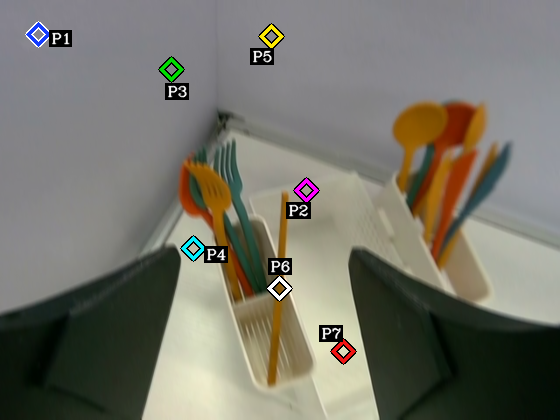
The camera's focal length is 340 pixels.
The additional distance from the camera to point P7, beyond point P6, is 12 cm.
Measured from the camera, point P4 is 41 cm away.
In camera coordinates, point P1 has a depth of 19 cm.
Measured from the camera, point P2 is 35 cm away.
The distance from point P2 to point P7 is 18 cm.
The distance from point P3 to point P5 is 12 cm.
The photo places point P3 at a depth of 34 cm.
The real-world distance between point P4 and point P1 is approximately 26 cm.
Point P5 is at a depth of 39 cm.
